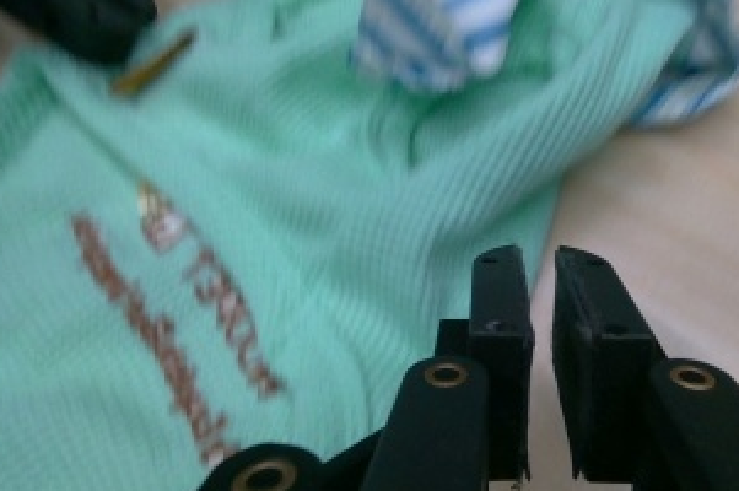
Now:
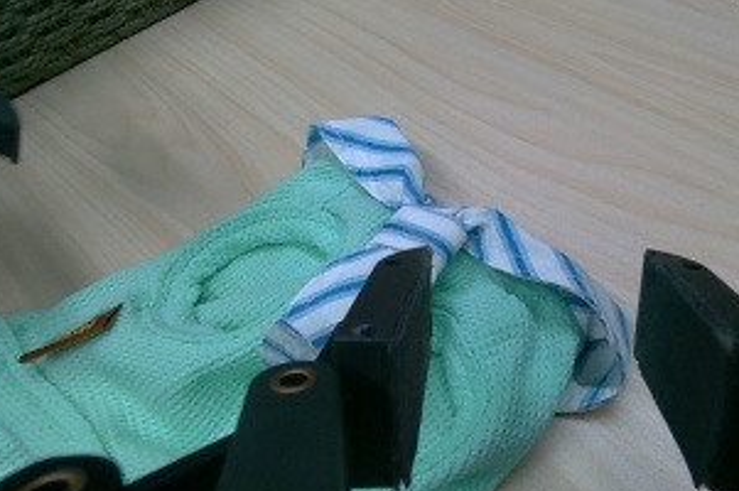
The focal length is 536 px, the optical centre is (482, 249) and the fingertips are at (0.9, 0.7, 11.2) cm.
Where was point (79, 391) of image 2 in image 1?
[169, 110]
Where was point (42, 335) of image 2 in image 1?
[124, 65]
